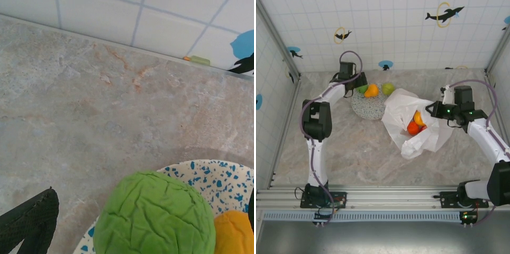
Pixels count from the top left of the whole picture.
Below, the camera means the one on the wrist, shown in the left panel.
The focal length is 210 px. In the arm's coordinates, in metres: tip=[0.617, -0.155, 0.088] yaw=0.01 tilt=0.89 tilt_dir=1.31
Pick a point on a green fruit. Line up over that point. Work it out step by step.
Green fruit: pixel (156, 223)
Where the gripper would land: (146, 200)
Gap right in the image ≈ 0.005 m
Gap up in the image ≈ -0.011 m
Image right, in the arm's axes = (cos(yaw), sin(yaw)) = (cos(0.01), sin(0.01)) = (1.000, 0.010)
Image up, in the arm's axes = (-sin(yaw), cos(yaw)) = (-0.010, 1.000)
Move = gap right * image right + gap up * image up = 0.005 * (1.000, 0.010) + (-0.011) * (-0.010, 1.000) = (0.005, -0.011) m
New position = tip + move = (0.617, -0.155) + (0.005, -0.011) = (0.622, -0.166) m
Distance to move = sqrt(0.005^2 + (-0.011)^2) = 0.012 m
Lined up already (within 0.02 m)? 0.012 < 0.02, so yes
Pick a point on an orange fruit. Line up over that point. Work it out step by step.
Orange fruit: pixel (233, 232)
Where the gripper would land: (146, 200)
Gap right in the image ≈ 0.063 m
Gap up in the image ≈ -0.020 m
Image right, in the arm's axes = (cos(yaw), sin(yaw)) = (cos(0.01), sin(0.01)) = (1.000, 0.010)
Image up, in the arm's axes = (-sin(yaw), cos(yaw)) = (-0.010, 1.000)
Move = gap right * image right + gap up * image up = 0.063 * (1.000, 0.010) + (-0.020) * (-0.010, 1.000) = (0.063, -0.019) m
New position = tip + move = (0.617, -0.155) + (0.063, -0.019) = (0.680, -0.174) m
Distance to move = sqrt(0.063^2 + (-0.019)^2) = 0.066 m
Lined up already (within 0.02 m)? 0.066 >= 0.02, so no
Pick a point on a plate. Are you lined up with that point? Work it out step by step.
Plate: pixel (230, 177)
Where the gripper would land: (146, 200)
Gap right in the image ≈ 0.099 m
Gap up in the image ≈ 0.022 m
Image right, in the arm's axes = (cos(yaw), sin(yaw)) = (cos(0.01), sin(0.01)) = (1.000, 0.010)
Image up, in the arm's axes = (-sin(yaw), cos(yaw)) = (-0.010, 1.000)
Move = gap right * image right + gap up * image up = 0.099 * (1.000, 0.010) + 0.022 * (-0.010, 1.000) = (0.099, 0.023) m
New position = tip + move = (0.617, -0.155) + (0.099, 0.023) = (0.716, -0.132) m
Distance to move = sqrt(0.099^2 + 0.023^2) = 0.102 m
Lined up (within 0.02 m)? 0.102 >= 0.02, so no
